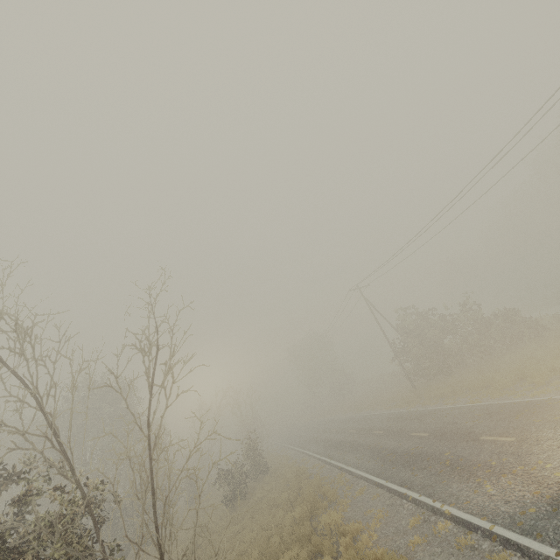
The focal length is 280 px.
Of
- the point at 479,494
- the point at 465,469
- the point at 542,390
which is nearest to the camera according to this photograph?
the point at 479,494

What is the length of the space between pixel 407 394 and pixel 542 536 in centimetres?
2201

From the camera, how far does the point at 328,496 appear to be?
41.1 feet

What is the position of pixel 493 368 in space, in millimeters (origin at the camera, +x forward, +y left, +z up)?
(20469, -15639, -6492)

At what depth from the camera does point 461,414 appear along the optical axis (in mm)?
14477

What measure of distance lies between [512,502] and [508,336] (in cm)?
2082

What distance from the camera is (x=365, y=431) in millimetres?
20750

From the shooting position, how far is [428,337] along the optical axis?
26.9 m

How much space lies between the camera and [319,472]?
57.6ft

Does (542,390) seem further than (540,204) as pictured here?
No

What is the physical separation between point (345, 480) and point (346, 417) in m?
19.0

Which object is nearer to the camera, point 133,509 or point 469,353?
point 133,509

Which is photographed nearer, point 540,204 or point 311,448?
point 311,448

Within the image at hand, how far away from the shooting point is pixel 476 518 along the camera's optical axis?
7.01 metres

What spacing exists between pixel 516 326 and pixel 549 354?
6605 millimetres

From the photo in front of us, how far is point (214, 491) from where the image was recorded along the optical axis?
27.5 metres

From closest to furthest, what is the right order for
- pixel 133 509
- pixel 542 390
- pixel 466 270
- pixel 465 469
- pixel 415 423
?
pixel 465 469, pixel 542 390, pixel 415 423, pixel 133 509, pixel 466 270

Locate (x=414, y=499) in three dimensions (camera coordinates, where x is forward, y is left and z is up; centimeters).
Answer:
(930, -446, -728)

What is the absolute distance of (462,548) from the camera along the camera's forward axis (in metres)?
6.57

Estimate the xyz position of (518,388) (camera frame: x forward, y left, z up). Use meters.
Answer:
(14.87, -12.66, -5.74)
